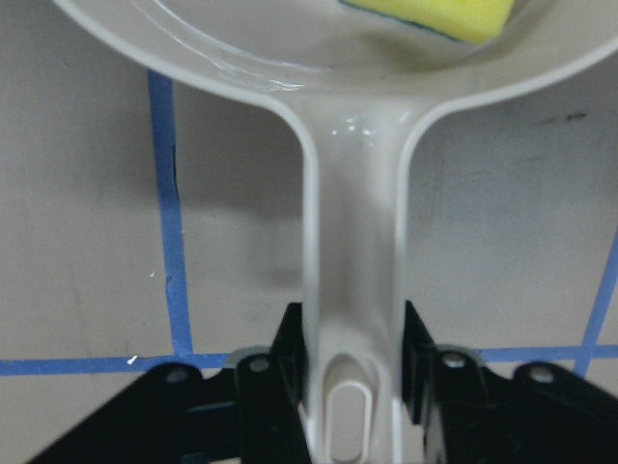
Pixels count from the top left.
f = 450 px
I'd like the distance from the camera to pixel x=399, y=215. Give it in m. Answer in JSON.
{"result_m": 0.141}
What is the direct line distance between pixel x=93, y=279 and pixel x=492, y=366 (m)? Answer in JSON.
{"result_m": 0.222}
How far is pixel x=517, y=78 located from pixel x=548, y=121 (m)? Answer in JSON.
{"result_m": 0.096}
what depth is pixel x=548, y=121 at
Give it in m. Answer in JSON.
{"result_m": 0.218}
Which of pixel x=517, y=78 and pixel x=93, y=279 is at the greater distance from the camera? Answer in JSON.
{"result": "pixel x=93, y=279"}
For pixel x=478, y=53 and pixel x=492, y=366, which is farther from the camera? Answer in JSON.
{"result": "pixel x=492, y=366"}
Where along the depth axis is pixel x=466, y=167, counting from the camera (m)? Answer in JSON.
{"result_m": 0.221}
